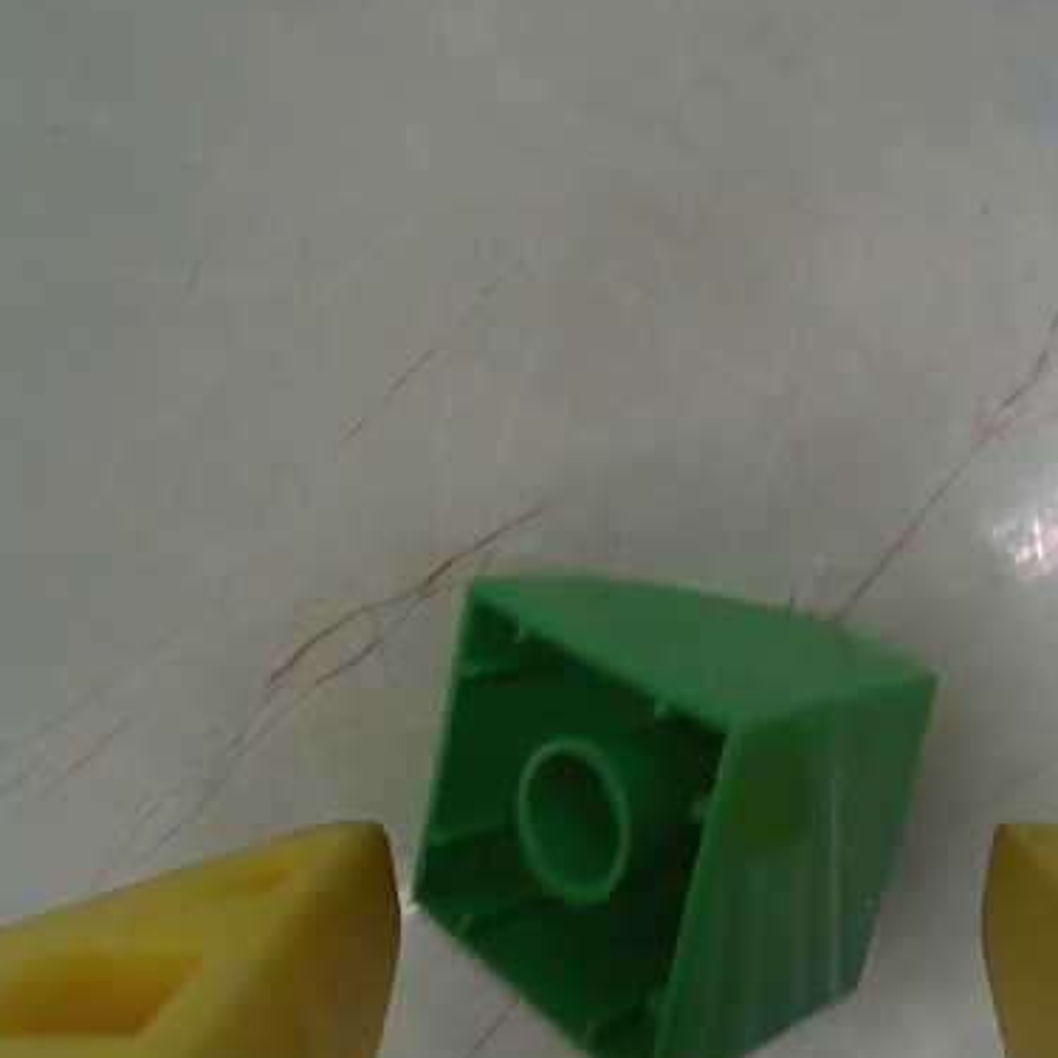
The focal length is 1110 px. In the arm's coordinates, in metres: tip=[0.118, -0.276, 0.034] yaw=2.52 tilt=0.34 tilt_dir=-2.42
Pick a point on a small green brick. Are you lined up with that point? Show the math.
Small green brick: at (658, 873)
Going straight down, the gripper lands at: (692, 885)
Gap right in the picture ≈ -0.003 m
Gap up in the picture ≈ 0.002 m
Picture right, in the arm's axes = (cos(yaw), sin(yaw)) = (cos(2.52), sin(2.52)) = (-0.813, 0.582)
Picture up, in the arm's axes = (-sin(yaw), cos(yaw)) = (-0.582, -0.813)
Move = gap right × picture right + gap up × picture up = -0.003 × (-0.813, 0.582) + 0.002 × (-0.582, -0.813) = (0.001, -0.003) m
Target = tip + move = (0.118, -0.276) + (0.001, -0.003) = (0.119, -0.279) m
Length of the move = √(0.001² + (-0.003)²) = 0.003 m
Lined up (within 0.02 m)? 0.003 < 0.02, so yes
